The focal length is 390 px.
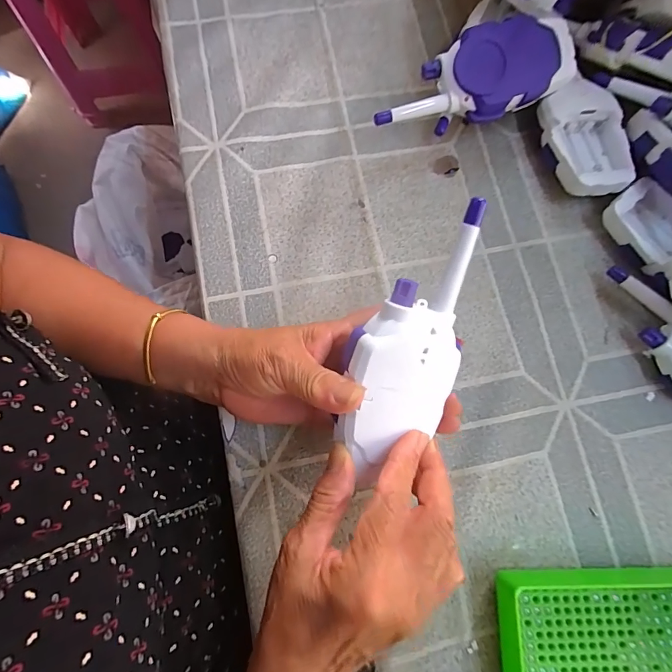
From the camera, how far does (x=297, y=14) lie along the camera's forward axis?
1.184 feet

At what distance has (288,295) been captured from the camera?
31.0 centimetres

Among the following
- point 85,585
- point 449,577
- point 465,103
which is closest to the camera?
point 85,585

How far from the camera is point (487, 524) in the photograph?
27.6cm

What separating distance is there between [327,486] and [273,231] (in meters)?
0.207

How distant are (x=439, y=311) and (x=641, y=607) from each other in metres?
0.248

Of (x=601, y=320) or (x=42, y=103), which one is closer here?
(x=601, y=320)

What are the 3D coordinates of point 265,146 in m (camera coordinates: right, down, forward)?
(-0.060, -0.163, 0.335)

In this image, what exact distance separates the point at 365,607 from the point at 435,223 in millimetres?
275

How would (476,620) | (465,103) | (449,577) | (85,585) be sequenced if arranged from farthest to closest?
(465,103), (476,620), (449,577), (85,585)

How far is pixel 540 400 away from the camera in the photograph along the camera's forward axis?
11.66 inches

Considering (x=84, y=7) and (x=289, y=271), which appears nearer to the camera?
(x=289, y=271)

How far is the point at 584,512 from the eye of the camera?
281 mm

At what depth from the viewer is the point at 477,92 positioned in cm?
29.5

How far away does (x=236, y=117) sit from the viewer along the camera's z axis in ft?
1.109

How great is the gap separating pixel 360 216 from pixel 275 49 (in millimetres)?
179

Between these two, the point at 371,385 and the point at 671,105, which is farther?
the point at 671,105

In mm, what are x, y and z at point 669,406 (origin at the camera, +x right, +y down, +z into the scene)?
(253, 53, 295)

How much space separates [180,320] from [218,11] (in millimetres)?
300

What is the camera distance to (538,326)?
0.306 metres

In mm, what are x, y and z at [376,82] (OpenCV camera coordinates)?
(37, -229, 350)

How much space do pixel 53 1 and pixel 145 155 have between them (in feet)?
3.002

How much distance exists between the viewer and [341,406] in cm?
19.8
